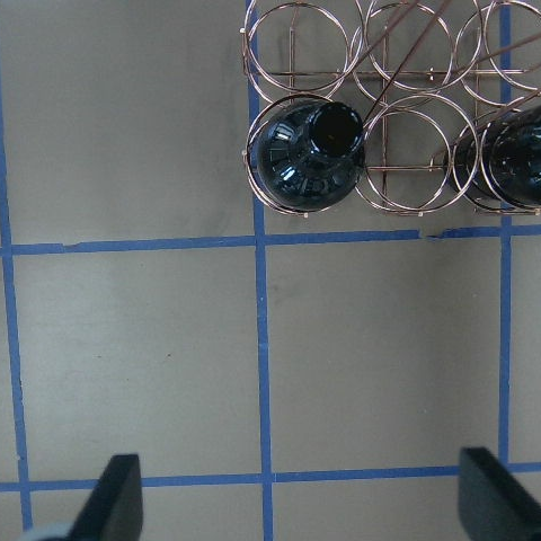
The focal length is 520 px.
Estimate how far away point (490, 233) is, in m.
0.501
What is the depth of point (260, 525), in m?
0.529
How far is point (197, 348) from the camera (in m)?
0.512
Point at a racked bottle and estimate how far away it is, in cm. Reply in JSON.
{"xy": [311, 152], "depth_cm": 24.8}
